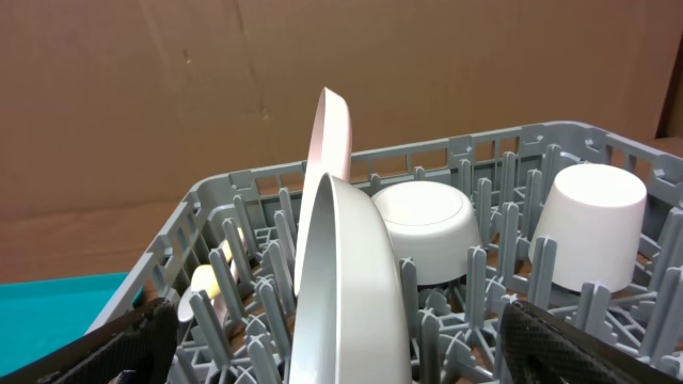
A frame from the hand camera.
**Question:** Should the TCP slide left or right to align with the grey pegged dishwasher rack located at (632, 320)?
**Answer:** The answer is right.

**Question:** From the camera's perspective on the wrist, up or down to point at the grey pegged dishwasher rack located at (632, 320)?
**Answer:** Needs to go down.

